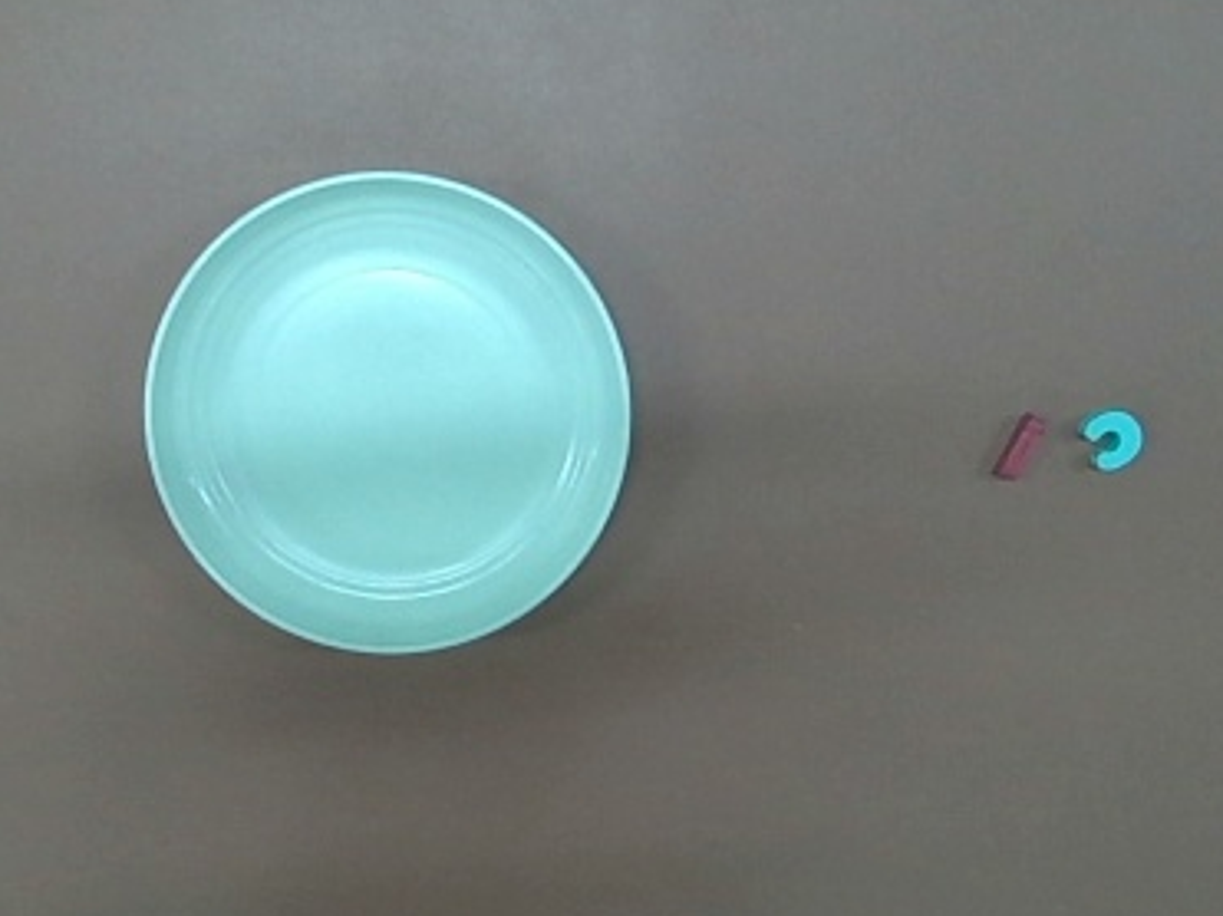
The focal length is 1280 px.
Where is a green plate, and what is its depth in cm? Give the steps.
Position in the image: (390, 416)
Endpoints: (146, 413), (631, 413)
Size in the image = 631 - 146 = 485 px
Real size ≈ 19.8 cm
Depth = focal length · real size / size in the image = 1280 · 19.8 / 485 = 52.3 cm
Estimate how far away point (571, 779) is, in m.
0.576
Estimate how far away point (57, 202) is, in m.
0.530
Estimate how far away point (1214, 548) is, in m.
0.546
